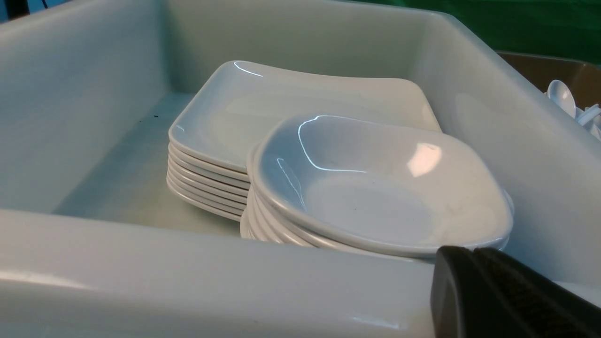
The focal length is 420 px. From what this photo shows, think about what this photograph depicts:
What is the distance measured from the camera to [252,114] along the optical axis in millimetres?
399

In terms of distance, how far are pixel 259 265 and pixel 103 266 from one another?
43 millimetres

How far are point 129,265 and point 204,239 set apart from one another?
22mm

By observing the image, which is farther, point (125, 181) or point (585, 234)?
point (125, 181)

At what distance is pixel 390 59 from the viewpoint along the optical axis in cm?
53.5

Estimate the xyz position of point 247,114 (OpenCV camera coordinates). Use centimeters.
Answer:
(-5.1, -5.6, 39.7)

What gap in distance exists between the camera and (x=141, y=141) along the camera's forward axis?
44.0 cm

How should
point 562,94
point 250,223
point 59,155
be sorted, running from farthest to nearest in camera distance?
1. point 562,94
2. point 59,155
3. point 250,223

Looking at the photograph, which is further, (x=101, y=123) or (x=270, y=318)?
(x=101, y=123)

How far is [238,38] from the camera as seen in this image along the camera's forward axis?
0.53m

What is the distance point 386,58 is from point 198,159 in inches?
12.68

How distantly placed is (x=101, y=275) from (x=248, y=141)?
246 millimetres

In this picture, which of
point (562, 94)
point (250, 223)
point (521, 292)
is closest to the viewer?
point (521, 292)

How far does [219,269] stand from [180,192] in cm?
21.8

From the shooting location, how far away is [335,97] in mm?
460

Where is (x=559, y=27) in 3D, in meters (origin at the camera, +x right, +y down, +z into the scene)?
(0.379, -0.216, 0.626)

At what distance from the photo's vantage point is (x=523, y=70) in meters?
0.63

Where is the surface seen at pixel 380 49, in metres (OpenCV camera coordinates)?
(0.097, -0.156, 0.530)

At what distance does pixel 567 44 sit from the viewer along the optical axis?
63.8 centimetres

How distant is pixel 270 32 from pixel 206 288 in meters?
0.46

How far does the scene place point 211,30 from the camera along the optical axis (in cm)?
52.4

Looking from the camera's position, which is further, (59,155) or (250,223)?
(59,155)

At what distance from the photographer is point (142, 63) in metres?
0.46
